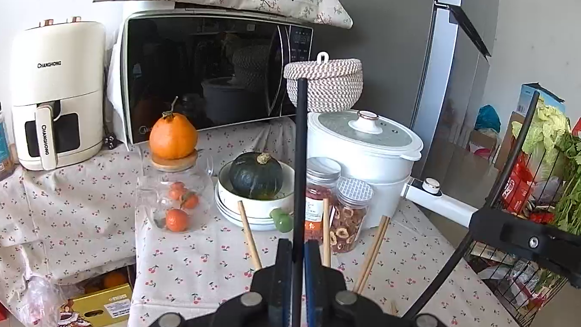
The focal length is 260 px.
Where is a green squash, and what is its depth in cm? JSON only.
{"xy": [255, 175], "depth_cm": 44.4}
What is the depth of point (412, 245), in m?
0.476
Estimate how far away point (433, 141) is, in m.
0.639
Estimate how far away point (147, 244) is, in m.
0.383
